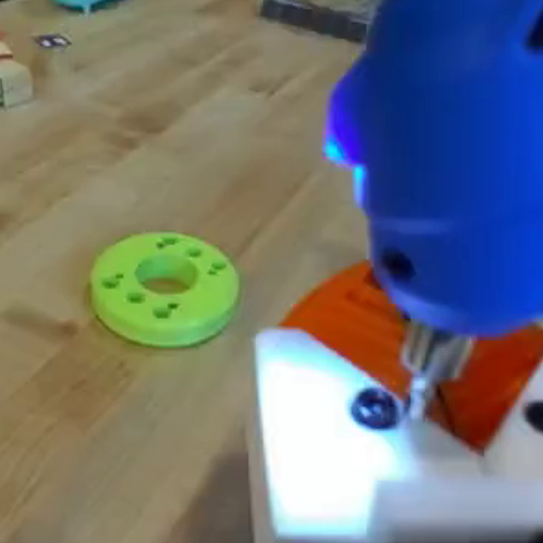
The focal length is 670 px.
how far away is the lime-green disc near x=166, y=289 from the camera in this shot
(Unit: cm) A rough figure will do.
42
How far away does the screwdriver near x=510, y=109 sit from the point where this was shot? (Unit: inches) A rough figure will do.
3
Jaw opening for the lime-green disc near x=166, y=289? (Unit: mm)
86
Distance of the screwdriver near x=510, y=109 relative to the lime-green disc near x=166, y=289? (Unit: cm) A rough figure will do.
34
